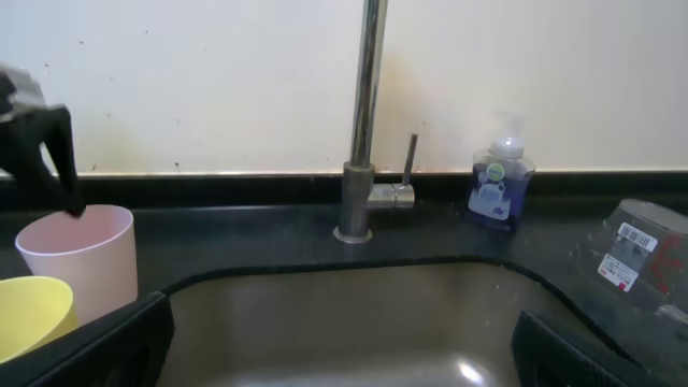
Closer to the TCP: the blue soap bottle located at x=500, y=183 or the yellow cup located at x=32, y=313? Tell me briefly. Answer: I'd say the yellow cup.
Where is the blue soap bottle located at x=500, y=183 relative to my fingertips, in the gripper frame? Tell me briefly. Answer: Go 0.206 m right, 0.135 m down and 0.358 m forward.
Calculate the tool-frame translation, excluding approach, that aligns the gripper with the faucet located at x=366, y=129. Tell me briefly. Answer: Move 0.020 m right and 0.049 m down.
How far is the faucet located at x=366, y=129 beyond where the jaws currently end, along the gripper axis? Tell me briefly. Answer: 0.316 m or so.
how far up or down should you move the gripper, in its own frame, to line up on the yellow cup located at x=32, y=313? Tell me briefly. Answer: Move the gripper 0.094 m down.
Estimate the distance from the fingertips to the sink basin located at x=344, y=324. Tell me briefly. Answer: 0.332 m from the fingertips.
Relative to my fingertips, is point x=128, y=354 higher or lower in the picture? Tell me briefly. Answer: In the picture, point x=128, y=354 appears lower than the fingertips.
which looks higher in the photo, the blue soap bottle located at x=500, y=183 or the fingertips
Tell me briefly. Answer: In the photo, the blue soap bottle located at x=500, y=183 appears higher than the fingertips.
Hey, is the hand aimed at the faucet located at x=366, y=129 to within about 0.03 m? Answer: nope
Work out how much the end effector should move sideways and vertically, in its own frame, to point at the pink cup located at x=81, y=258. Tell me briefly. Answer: Go 0.189 m left and 0.083 m down.
